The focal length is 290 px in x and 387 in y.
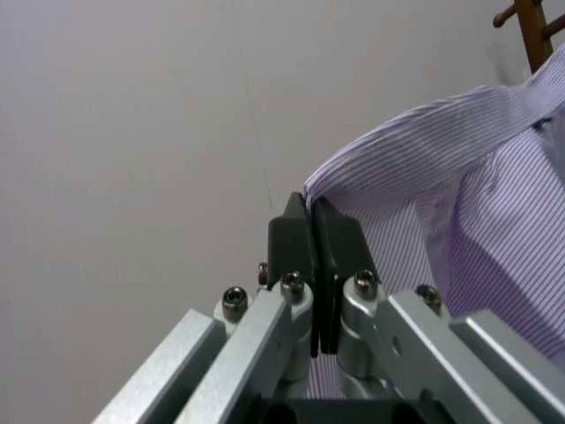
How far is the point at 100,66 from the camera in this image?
613 millimetres

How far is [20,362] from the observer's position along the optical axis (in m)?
0.563

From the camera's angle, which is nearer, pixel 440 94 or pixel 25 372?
pixel 25 372

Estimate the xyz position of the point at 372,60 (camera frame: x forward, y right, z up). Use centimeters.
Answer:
(74.8, 24.5, 30.1)

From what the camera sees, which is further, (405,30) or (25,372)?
(405,30)

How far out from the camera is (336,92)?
722 mm

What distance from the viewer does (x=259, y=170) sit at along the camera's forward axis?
2.181 feet

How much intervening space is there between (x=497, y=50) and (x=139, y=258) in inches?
41.31

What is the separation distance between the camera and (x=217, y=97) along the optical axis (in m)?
0.662

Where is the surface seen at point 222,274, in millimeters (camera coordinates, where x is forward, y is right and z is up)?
(634, -128, -101)

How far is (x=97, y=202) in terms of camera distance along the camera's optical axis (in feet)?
1.978

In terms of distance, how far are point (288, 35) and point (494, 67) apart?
2.002ft

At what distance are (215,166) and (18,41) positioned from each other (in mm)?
436

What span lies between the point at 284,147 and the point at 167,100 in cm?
27.6

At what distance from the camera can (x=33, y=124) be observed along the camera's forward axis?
0.577 metres

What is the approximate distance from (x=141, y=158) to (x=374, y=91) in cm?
57.9

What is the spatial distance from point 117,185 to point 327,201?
59.9cm

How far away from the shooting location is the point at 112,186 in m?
0.611

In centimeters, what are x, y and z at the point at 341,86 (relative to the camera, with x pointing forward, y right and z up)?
(72.5, 15.6, 24.2)

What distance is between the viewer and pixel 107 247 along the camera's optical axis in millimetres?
600
